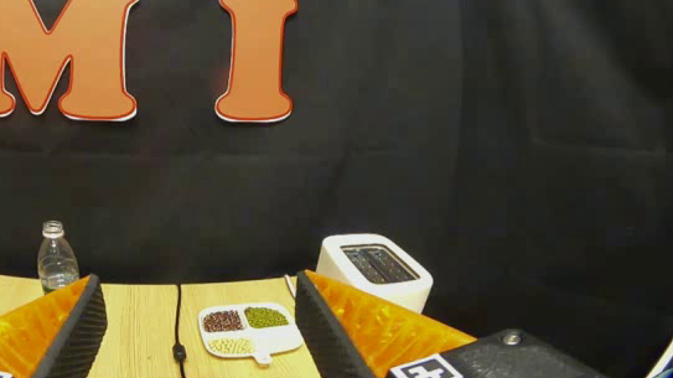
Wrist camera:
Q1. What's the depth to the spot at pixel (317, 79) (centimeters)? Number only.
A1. 75.3

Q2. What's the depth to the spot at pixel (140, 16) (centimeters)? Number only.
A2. 58.8

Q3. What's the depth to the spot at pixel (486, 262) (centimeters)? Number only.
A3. 90.4

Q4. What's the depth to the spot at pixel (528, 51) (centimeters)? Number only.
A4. 76.7

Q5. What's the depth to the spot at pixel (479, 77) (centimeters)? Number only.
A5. 86.1

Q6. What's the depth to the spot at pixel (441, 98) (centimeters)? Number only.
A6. 87.8

